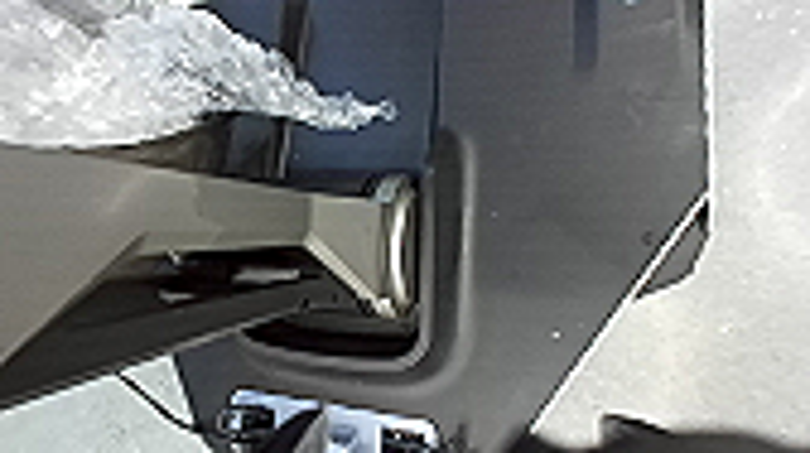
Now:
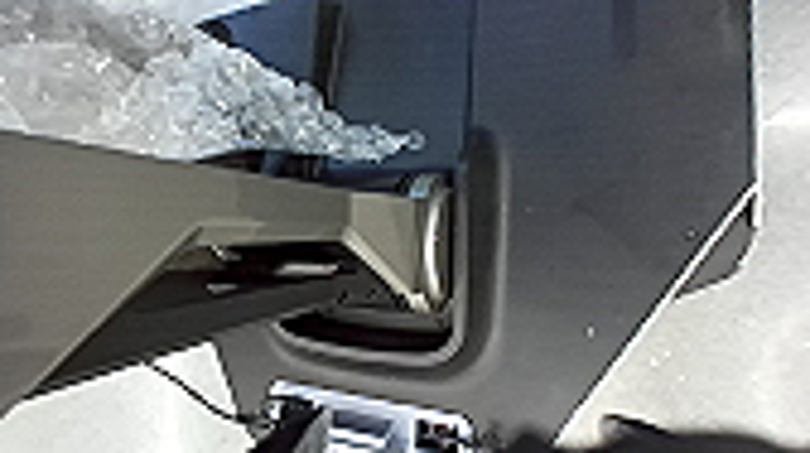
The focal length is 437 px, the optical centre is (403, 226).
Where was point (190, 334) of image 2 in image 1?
moved
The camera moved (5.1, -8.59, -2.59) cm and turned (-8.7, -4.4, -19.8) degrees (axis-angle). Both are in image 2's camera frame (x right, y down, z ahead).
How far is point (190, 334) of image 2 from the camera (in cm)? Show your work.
In image 1: it moved, so can't triangulate
Estimated depth ≈ 17.1 cm
